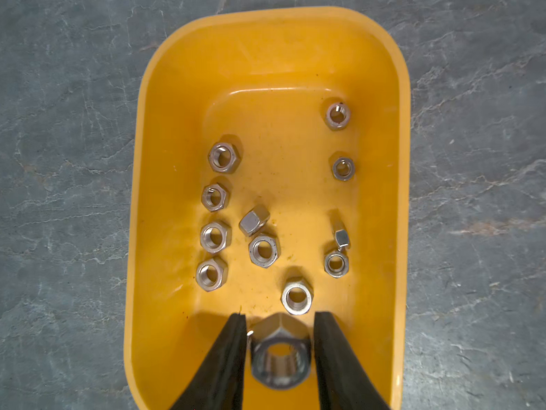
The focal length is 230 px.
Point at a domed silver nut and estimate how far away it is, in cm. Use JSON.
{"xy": [211, 269], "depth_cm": 20.2}
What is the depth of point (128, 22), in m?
0.230
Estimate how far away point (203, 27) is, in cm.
14.7
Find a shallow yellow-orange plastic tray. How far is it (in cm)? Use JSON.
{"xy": [246, 76], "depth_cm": 19.1}
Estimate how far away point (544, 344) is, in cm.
16.5
